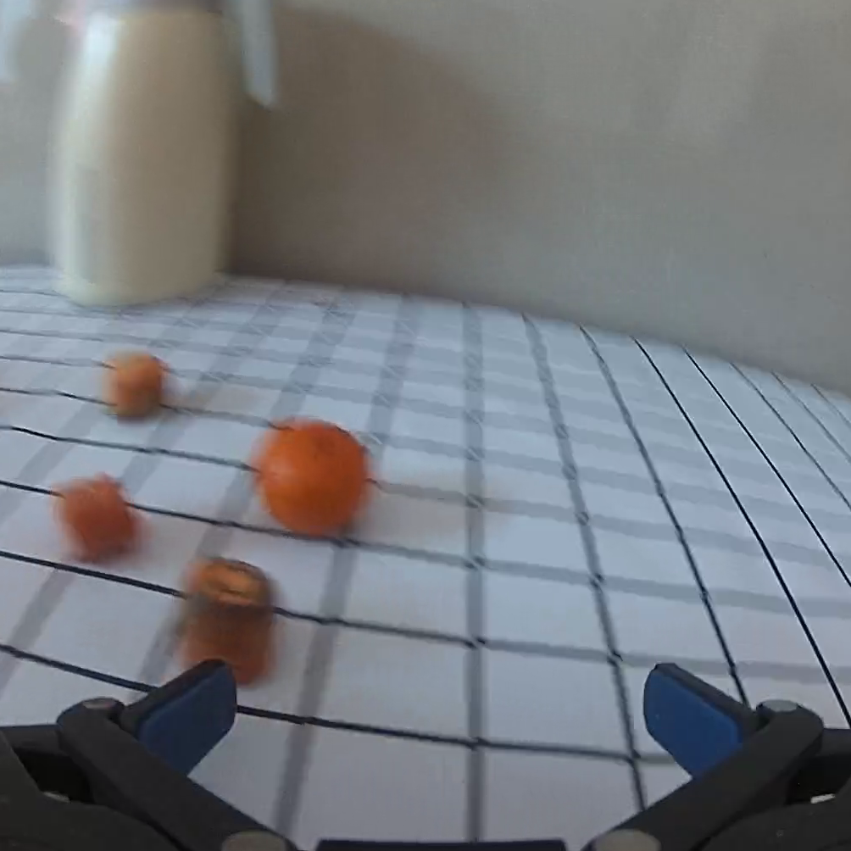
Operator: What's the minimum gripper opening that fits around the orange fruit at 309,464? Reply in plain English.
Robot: The physical width of the orange fruit at 309,464 comes out to 4.2 centimetres.
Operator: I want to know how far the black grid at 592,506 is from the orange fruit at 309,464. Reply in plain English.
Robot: Measured point to point, the black grid at 592,506 and the orange fruit at 309,464 are 13.3 centimetres apart.
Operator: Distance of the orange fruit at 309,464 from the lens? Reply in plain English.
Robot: The camera is separated from the orange fruit at 309,464 by 21.2 centimetres.
